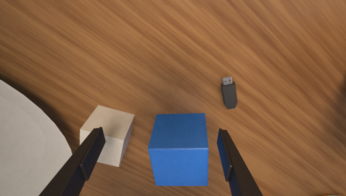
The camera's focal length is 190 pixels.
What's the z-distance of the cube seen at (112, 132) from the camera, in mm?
~168 millimeters.
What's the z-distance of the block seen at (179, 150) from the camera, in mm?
~148 millimeters.
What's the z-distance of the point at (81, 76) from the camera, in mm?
~177 millimeters.
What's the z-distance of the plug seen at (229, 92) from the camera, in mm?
~164 millimeters.
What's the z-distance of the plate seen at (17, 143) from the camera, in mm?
~225 millimeters.
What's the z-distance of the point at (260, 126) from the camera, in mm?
~190 millimeters.
